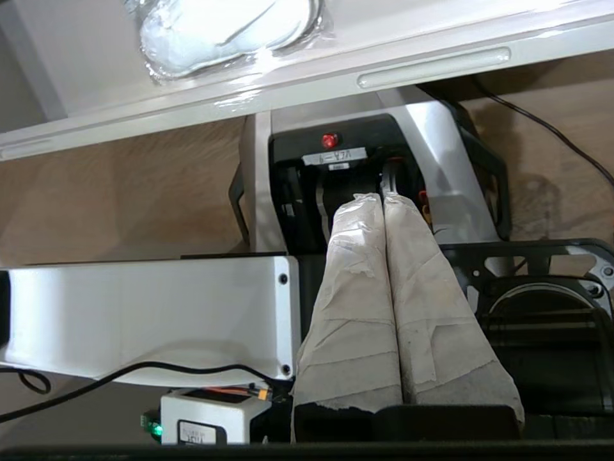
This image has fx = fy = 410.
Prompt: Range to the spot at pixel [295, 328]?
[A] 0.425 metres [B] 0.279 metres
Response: A

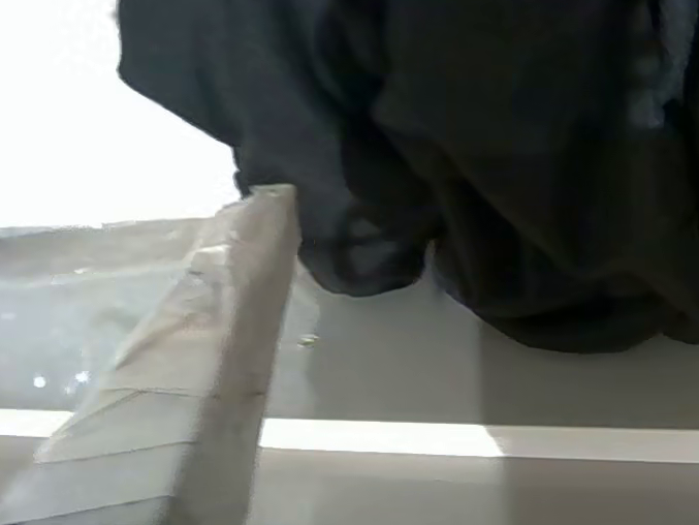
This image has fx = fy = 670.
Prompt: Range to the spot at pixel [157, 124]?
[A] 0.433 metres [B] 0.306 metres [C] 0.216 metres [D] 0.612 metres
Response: B

